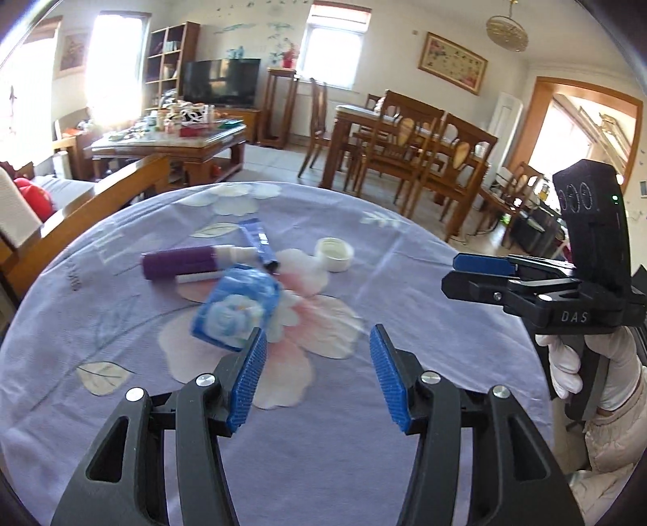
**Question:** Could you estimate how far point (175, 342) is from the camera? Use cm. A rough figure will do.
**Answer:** 15

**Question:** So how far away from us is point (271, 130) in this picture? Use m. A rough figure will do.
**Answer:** 2.95

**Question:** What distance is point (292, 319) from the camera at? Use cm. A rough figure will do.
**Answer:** 19

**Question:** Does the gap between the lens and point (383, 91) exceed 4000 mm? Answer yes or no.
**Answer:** No.

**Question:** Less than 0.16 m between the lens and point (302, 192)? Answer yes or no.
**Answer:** No.

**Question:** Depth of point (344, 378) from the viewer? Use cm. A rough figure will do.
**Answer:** 16

